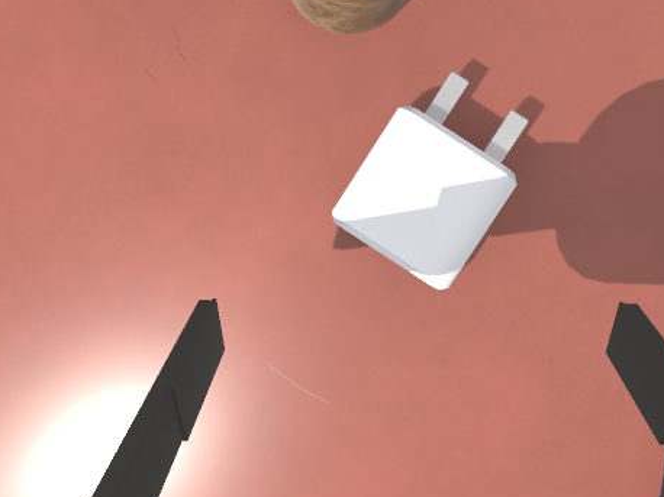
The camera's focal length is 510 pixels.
From the camera, how far is the spot at (438, 447) (millimeters)? Leave out the unit.
Answer:
175
So how far away from us is the spot at (51, 215) in this picture (millimeters)? Leave out the unit.
Answer:
187
Please give distance of the plug at (429, 189) from the spot at (51, 215). Give it in millimeters. Leave out the unit.
Answer:
131
Find out if the plug at (429, 189) is farther than 270 mm from the camera
(yes/no)
Answer:
No.
The spot at (297, 373) vs the spot at (431, 260): is the first one farther from the camera? (yes/no)
Answer:
Yes.
What's the z-distance of the spot at (345, 67) from the camera (millimeters)? Leave out the unit.
Answer:
170
What distance is the spot at (431, 35) from the camera at (millimeters)? Leave out the unit.
Answer:
166
